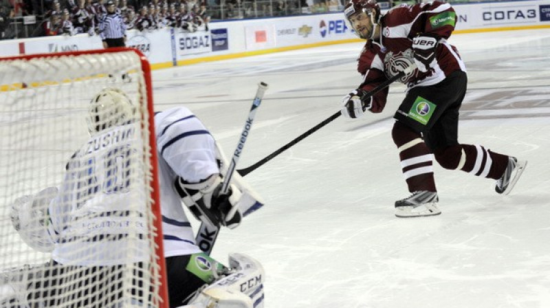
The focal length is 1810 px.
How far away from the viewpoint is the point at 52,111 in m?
4.88

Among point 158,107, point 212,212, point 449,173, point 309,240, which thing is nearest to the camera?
point 212,212

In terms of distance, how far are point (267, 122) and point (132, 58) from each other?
1208 centimetres

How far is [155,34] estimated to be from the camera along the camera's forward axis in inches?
1287

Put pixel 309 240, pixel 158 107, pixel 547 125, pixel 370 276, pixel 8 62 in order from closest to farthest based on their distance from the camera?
1. pixel 8 62
2. pixel 370 276
3. pixel 309 240
4. pixel 547 125
5. pixel 158 107

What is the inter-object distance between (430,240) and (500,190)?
5.34 feet

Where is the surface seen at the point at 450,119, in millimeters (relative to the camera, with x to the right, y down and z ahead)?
(873, -169, 8992)

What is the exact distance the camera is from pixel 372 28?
8.80 m

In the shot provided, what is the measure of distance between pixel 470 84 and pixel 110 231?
1622 centimetres

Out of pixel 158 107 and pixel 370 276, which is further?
pixel 158 107

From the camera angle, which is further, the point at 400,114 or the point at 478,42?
the point at 478,42

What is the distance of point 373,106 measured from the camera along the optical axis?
30.2 ft

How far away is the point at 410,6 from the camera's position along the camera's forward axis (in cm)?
886

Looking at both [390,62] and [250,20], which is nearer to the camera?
[390,62]

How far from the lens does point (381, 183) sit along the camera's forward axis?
34.3 feet

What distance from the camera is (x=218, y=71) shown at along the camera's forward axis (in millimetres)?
29578

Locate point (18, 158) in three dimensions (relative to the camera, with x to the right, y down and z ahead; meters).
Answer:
(-0.75, 0.01, 5.27)

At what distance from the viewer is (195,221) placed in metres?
9.32

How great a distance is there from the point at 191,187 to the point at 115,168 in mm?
247

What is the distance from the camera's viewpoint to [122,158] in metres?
4.40

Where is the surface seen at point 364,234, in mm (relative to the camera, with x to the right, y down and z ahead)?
(403, 366, 8187)

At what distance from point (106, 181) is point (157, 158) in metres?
0.25

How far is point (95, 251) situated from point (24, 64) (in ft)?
2.51
